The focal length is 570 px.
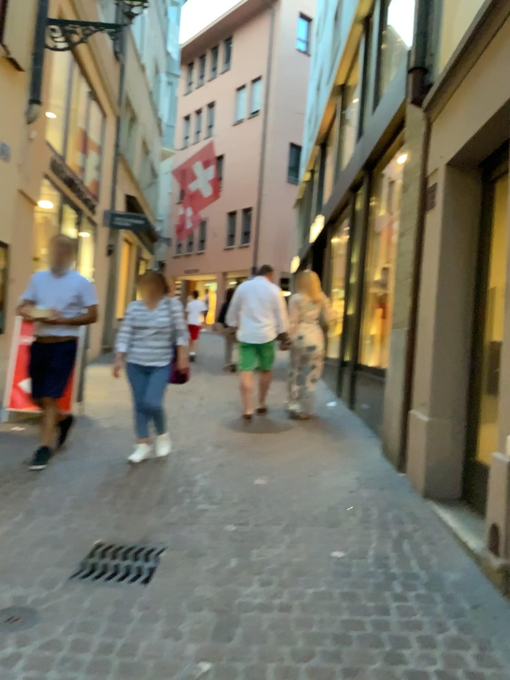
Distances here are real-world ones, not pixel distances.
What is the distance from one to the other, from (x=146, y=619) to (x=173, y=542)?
754 millimetres

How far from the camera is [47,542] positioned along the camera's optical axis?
2916 mm

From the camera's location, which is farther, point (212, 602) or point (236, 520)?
point (236, 520)

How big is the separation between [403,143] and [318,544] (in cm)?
345

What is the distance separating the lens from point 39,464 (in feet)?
13.4

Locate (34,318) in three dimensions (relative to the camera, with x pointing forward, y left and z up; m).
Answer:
(4.34, 1.68, 0.11)

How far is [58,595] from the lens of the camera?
2.42 m

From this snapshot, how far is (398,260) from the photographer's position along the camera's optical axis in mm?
4727

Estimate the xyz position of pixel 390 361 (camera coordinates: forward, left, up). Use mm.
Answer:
(4816, -1156, -243)

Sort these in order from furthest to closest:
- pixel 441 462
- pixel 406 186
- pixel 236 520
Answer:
1. pixel 406 186
2. pixel 441 462
3. pixel 236 520

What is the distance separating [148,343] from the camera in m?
4.54

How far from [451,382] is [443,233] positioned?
41.5 inches

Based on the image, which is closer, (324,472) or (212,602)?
(212,602)

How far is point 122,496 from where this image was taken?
3.63 m

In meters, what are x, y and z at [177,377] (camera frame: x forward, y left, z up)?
(4.59, 0.61, -0.36)

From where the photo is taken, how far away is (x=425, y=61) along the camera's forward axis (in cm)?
432

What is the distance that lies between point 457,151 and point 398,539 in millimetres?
2335

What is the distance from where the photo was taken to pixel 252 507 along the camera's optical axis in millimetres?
3531

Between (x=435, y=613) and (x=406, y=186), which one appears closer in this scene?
(x=435, y=613)

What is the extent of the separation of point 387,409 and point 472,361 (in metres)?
1.18

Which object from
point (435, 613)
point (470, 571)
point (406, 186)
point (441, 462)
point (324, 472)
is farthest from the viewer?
point (406, 186)

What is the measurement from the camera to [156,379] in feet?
14.9

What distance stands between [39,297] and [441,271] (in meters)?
2.99
